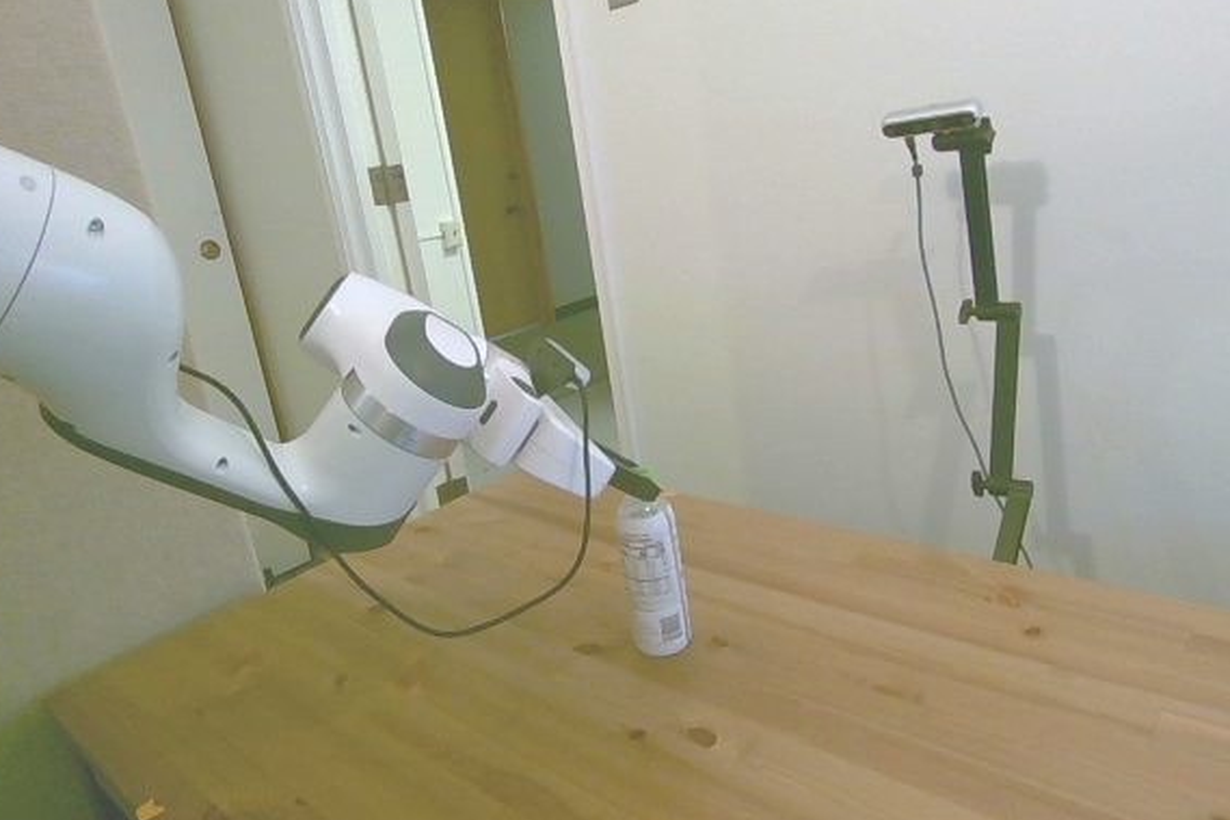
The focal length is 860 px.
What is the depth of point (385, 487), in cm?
61.1
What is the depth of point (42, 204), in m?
0.417
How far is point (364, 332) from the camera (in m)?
0.627
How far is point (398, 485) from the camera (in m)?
0.615
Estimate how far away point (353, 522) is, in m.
0.614
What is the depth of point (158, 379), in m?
0.486
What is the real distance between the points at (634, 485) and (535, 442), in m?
0.153
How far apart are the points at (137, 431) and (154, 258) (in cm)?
10.8
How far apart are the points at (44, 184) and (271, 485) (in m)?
0.237
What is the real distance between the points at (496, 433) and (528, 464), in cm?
3.5
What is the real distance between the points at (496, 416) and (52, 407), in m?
0.297
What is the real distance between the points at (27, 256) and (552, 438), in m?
0.369
